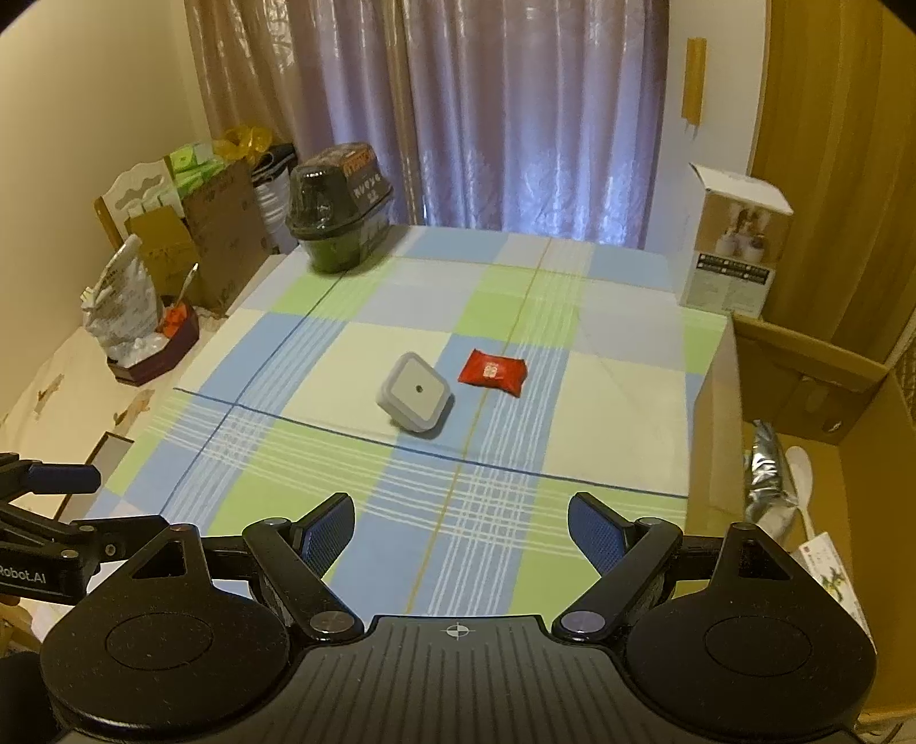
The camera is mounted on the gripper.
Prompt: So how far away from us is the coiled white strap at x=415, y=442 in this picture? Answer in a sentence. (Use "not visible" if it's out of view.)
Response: not visible

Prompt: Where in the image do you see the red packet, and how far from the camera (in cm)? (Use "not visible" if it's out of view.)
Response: x=493, y=372, 46.0 cm

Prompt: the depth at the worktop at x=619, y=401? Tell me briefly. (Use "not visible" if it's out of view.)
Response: 44.1 cm, roughly.

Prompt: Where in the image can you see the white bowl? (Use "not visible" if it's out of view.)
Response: not visible

